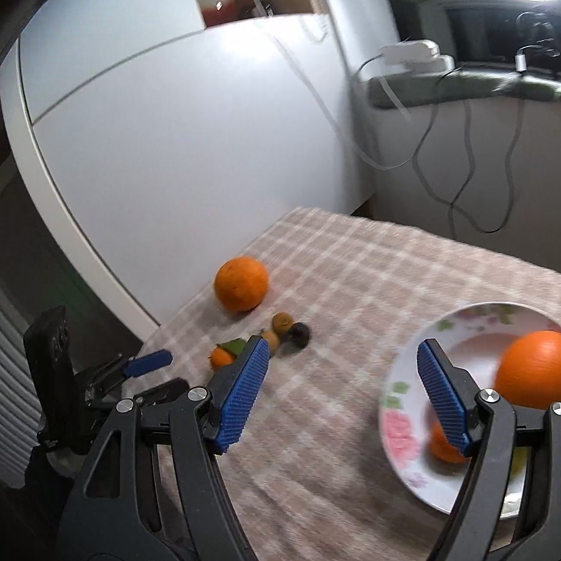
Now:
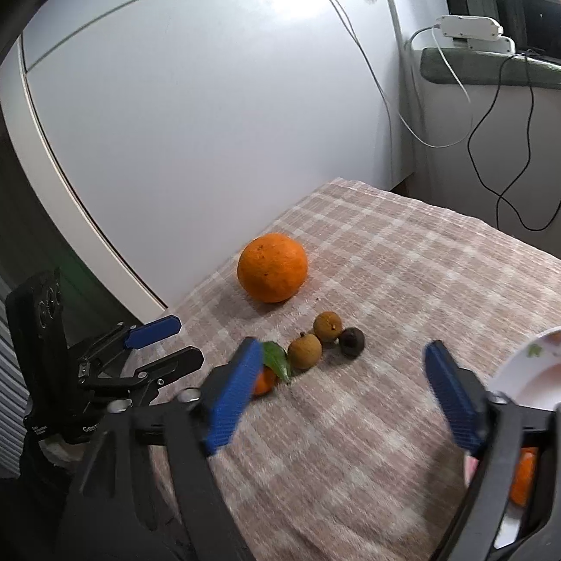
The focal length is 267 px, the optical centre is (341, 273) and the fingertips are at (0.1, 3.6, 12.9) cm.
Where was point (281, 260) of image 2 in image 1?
[246, 276]
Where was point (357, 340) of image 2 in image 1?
[303, 332]
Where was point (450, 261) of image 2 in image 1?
[385, 265]
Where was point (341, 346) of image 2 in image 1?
[293, 339]
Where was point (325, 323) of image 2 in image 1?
[278, 320]
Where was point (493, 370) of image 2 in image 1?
[413, 345]
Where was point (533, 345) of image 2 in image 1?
[444, 321]
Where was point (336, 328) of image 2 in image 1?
[287, 324]
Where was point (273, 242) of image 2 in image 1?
[240, 263]
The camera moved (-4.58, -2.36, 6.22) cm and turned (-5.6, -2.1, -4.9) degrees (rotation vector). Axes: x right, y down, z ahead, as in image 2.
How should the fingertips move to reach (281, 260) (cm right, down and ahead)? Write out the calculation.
In image 1: (246, 276)
Lens distortion: too large to triangulate
Estimated depth ≈ 24.7 cm
Right of the camera = (x − centre x) × depth ÷ focal length = (281 − 341) × 24.7 ÷ 267 = -5.6 cm
Down from the camera = (y − centre y) × depth ÷ focal length = (260 − 273) × 24.7 ÷ 267 = -1.2 cm
Offset = (right, down, depth) − fingertips = (-5.6, -1.2, 24.7) − (0.1, 3.6, 12.9) = (-5.7, -4.8, 11.8) cm
Between the fingers? no
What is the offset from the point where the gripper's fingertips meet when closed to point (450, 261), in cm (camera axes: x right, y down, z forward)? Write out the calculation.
In image 1: (385, 265)
Lens distortion: too large to triangulate
Estimated depth ≈ 25.9 cm
Right of the camera ≈ 11.3 cm
Down from the camera ≈ -1.2 cm
Offset = (right, down, depth) − fingertips = (11.3, -1.2, 25.9) − (0.1, 3.6, 12.9) = (11.2, -4.8, 13.0) cm
Between the fingers? no
